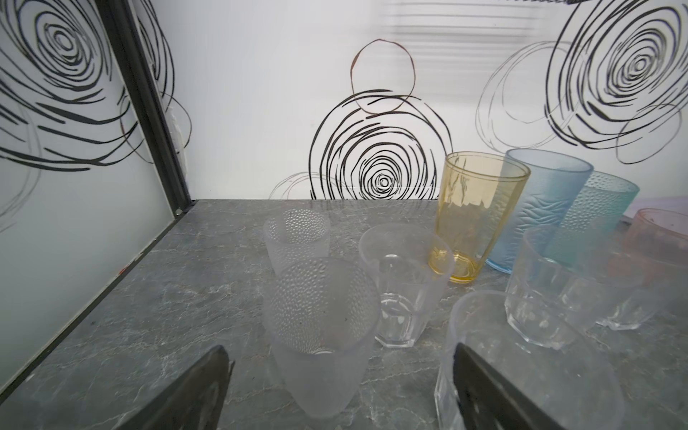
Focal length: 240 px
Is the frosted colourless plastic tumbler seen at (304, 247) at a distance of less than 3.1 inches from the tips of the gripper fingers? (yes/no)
no

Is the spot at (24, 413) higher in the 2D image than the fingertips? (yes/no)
no

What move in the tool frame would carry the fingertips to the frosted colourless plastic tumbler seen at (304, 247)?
1.4 inches to the left, 1.8 inches down, 5.7 inches forward

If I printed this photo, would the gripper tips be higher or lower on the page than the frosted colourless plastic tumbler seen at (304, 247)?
lower

